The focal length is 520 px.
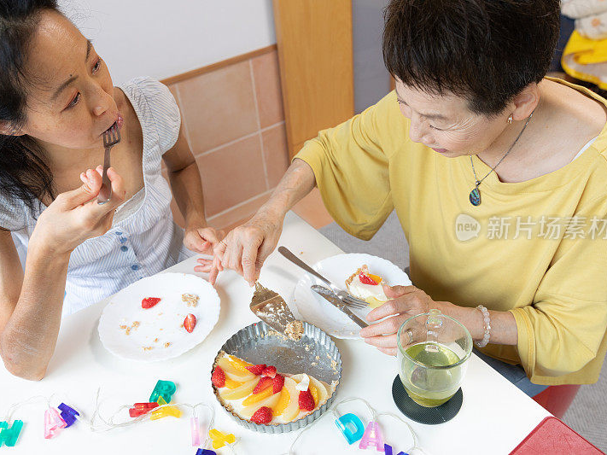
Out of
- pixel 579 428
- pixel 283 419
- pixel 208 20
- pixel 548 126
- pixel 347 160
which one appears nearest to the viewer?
pixel 283 419

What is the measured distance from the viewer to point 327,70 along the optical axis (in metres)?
2.65

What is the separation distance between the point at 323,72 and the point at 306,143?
1327 millimetres

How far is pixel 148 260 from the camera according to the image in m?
1.49

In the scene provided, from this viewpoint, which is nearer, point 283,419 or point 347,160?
point 283,419

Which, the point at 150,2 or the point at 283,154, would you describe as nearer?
the point at 150,2

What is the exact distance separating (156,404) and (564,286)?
80 centimetres

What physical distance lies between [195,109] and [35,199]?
1174 mm

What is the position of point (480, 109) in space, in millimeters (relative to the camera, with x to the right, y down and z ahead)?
(305, -203, 906)

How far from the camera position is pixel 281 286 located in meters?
1.17

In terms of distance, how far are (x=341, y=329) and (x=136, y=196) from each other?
2.32 ft

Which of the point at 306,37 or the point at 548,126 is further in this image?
the point at 306,37

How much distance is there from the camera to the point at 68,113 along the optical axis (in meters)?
1.03

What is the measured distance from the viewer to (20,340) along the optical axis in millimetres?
976

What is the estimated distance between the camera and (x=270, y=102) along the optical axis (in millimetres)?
2570

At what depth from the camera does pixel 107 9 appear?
1.91 m

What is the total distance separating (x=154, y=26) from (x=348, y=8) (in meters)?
0.98

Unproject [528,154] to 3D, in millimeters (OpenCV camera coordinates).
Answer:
(451, -147, 1053)

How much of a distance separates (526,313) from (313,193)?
2011 mm

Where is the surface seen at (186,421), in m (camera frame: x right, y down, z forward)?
(-0.20, 0.34, 0.91)

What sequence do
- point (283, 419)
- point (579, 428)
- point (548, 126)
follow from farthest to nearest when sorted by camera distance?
point (579, 428) > point (548, 126) > point (283, 419)

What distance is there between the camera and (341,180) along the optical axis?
1.43 m

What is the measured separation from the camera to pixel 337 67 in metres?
2.69
